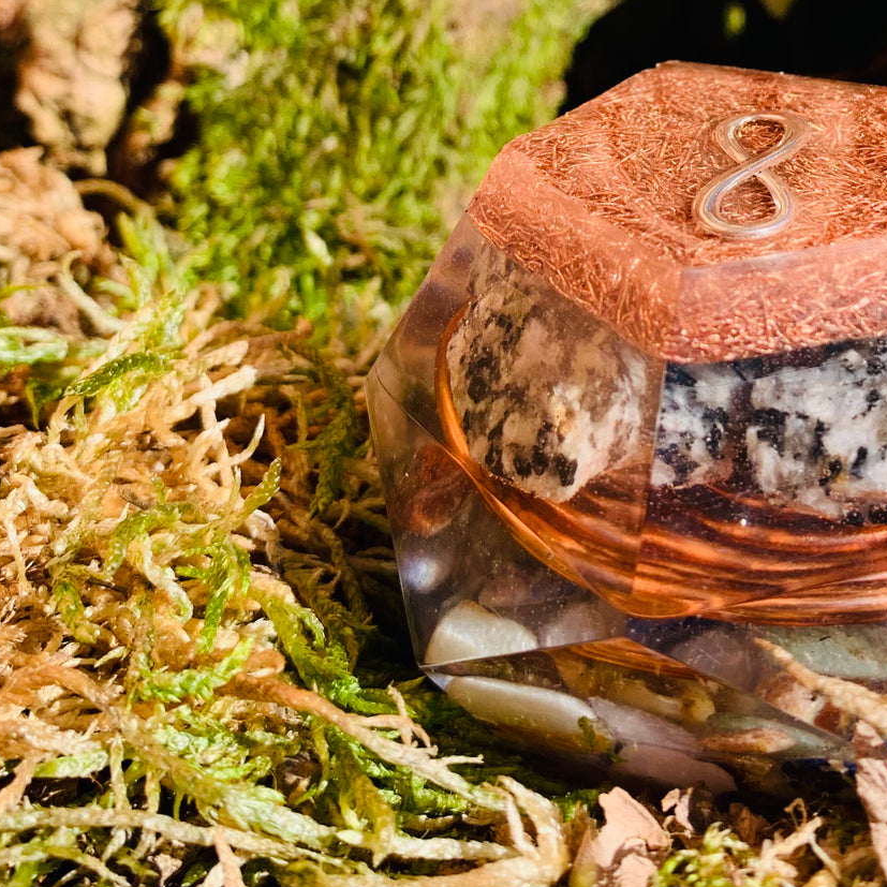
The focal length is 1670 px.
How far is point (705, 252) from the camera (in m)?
0.14
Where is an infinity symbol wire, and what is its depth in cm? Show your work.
Position in the image: (751, 172)
Opposite edges: (722, 235), (782, 111)
Size in pixels = √((782 − 722)² + (235 − 111)²) = 138 px
Actual size ≈ 1.2 cm
Depth = focal length × actual size ÷ size in pixels = 1670 × 1.2 ÷ 138 = 14.5 cm
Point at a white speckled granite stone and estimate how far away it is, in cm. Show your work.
Position in the image: (542, 389)
Opposite edges: (475, 286), (601, 470)
Size in pixels = √((601 − 475)² + (470 − 286)²) = 223 px
Actual size ≈ 1.9 cm
Depth = focal length × actual size ÷ size in pixels = 1670 × 1.9 ÷ 223 = 14.2 cm
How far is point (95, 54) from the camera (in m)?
0.21
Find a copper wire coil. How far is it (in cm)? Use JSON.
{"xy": [774, 545], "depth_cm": 13.5}
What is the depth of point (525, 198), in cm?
14.7
